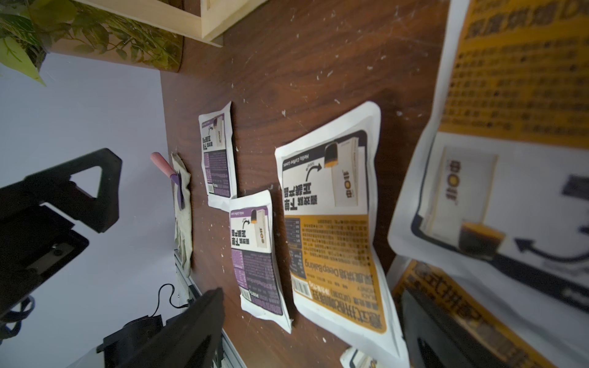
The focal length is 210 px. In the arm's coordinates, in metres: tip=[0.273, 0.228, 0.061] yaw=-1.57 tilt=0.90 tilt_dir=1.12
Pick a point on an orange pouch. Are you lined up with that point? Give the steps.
Orange pouch: at (334, 242)
Where the gripper would land if it went straight down: (343, 279)
Offset right in the picture ≈ -0.006 m
Offset up in the picture ≈ 0.018 m
Picture right, in the arm's axes = (cos(yaw), sin(yaw)) = (cos(-1.57), sin(-1.57)) = (0.001, -1.000)
Picture up, in the arm's axes = (-sin(yaw), cos(yaw)) = (1.000, 0.001)
Move = offset right · picture right + offset up · picture up = -0.006 · (0.001, -1.000) + 0.018 · (1.000, 0.001) = (0.018, 0.006) m
Target = tip + move = (0.273, 0.228) + (0.018, 0.006) = (0.291, 0.234) m
Length of the move = √(0.018² + 0.006²) = 0.019 m
Lined up (within 0.02 m)? 0.019 < 0.02, so yes
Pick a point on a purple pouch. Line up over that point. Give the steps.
Purple pouch: at (258, 255)
Where the gripper would land if it went straight down: (343, 279)
Offset right in the picture ≈ -0.105 m
Offset up in the picture ≈ -0.025 m (as if seen from straight overhead; perspective puts the point's pixel above the landing spot)
Picture right, in the arm's axes = (cos(yaw), sin(yaw)) = (cos(-1.57), sin(-1.57)) = (0.001, -1.000)
Picture up, in the arm's axes = (-sin(yaw), cos(yaw)) = (1.000, 0.001)
Move = offset right · picture right + offset up · picture up = -0.105 · (0.001, -1.000) + (-0.025) · (1.000, 0.001) = (-0.025, 0.105) m
Target = tip + move = (0.273, 0.228) + (-0.025, 0.105) = (0.248, 0.333) m
Length of the move = √((-0.025)² + 0.105²) = 0.108 m
Already lined up (within 0.02 m)? 0.108 ≥ 0.02, so no
